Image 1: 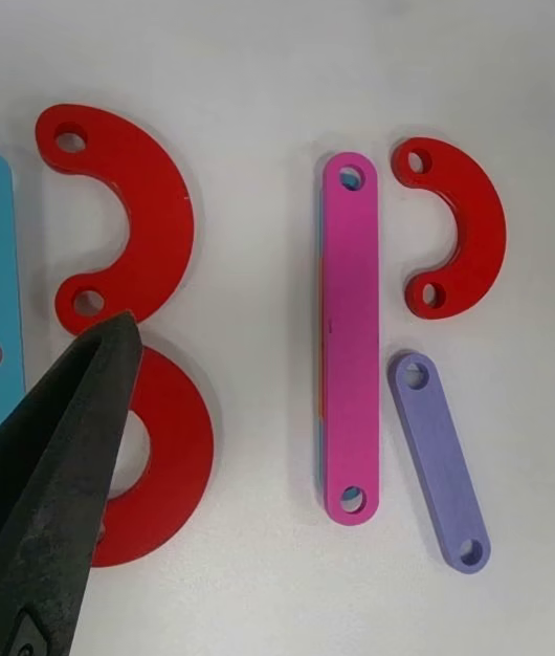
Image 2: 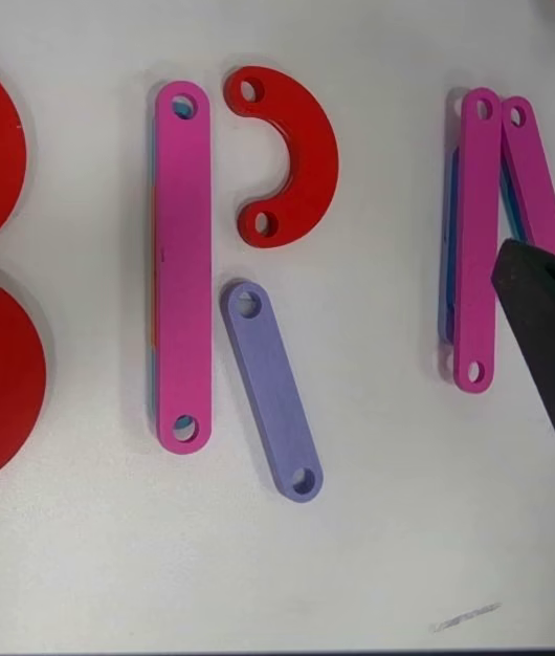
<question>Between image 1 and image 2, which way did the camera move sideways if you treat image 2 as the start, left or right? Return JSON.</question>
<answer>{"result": "left"}</answer>
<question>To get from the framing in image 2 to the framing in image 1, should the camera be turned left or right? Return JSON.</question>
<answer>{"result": "left"}</answer>
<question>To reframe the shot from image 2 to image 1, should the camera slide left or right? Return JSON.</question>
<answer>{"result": "left"}</answer>
